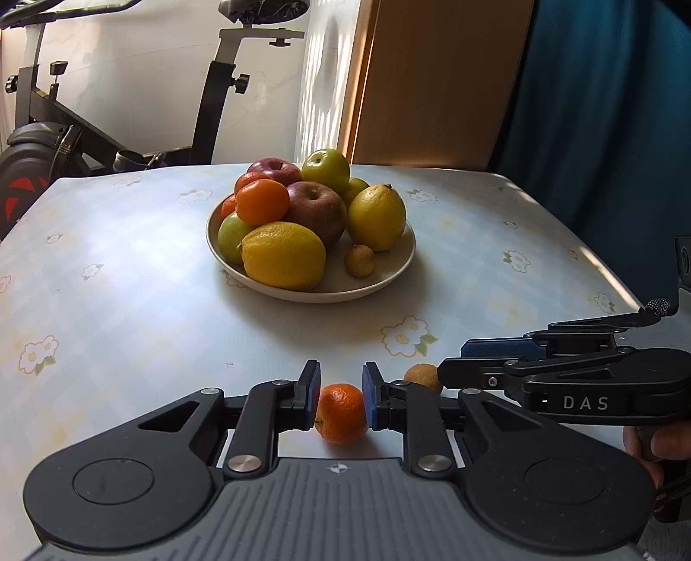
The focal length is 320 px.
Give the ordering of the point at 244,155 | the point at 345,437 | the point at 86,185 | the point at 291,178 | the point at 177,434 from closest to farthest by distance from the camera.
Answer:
the point at 177,434
the point at 345,437
the point at 291,178
the point at 86,185
the point at 244,155

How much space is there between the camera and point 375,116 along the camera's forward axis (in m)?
0.483

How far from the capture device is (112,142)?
0.609 meters

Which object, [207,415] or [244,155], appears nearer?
[207,415]

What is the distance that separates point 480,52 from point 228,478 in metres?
0.648

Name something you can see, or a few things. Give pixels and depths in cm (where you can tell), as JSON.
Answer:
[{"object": "small orange", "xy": [341, 414], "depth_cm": 15.0}, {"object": "blue curtain", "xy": [605, 108]}, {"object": "exercise bike", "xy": [52, 130]}, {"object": "small brown fruit", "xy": [359, 260], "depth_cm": 26.7}, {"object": "cream plate", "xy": [389, 276]}, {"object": "wooden panel", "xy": [432, 78], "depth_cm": 44.5}]

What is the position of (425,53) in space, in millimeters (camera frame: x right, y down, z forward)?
(140, -392, 410)

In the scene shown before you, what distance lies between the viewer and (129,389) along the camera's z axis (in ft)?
0.579

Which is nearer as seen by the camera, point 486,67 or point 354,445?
point 354,445

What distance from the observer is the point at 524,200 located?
511mm

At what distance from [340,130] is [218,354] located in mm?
486

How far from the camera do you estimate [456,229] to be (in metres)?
0.381

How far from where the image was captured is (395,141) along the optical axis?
525 millimetres

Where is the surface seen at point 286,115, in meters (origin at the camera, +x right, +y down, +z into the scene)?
(-0.185, -0.605, 0.973)

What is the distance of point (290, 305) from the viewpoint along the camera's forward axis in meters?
0.255

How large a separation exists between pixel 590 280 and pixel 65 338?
60.0cm

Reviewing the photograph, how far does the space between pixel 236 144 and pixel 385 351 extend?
3.343 ft

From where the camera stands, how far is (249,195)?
0.224m
